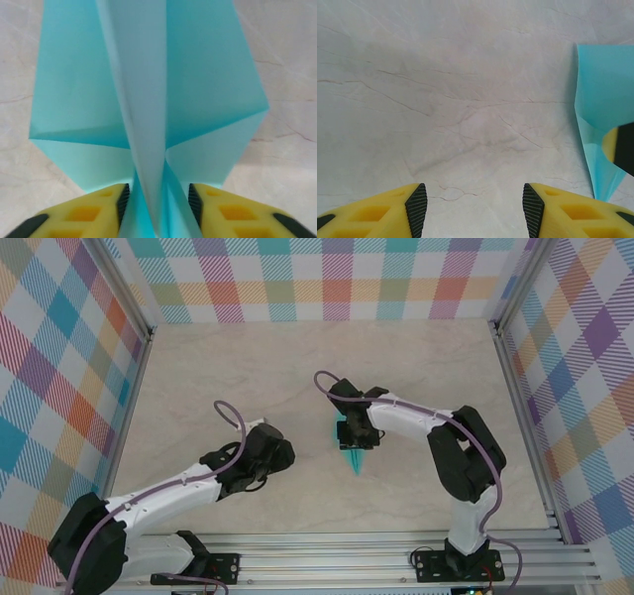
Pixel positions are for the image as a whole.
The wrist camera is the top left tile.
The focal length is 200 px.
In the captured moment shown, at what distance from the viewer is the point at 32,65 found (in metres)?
0.100

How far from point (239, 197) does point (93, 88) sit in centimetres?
8.0

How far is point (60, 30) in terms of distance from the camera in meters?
0.092

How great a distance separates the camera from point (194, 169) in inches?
4.16

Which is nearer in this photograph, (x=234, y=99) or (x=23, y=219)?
(x=234, y=99)

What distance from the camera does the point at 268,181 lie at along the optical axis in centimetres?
11.1

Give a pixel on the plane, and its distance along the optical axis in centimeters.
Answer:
(148, 98), 9.4 centimeters

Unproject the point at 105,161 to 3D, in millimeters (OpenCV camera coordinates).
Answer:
(-27, 22, 102)

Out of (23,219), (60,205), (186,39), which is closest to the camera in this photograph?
(60,205)

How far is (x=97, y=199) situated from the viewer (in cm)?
7.2

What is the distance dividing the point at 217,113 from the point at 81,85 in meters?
0.069

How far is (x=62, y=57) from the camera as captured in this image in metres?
0.095

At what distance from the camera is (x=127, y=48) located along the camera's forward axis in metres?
0.089

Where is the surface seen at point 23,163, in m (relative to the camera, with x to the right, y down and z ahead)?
(-0.081, 0.027, 0.118)

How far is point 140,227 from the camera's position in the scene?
0.247 ft

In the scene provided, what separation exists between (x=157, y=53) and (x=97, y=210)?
0.069 m

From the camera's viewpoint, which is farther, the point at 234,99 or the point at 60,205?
the point at 234,99

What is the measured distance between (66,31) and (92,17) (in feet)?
0.047
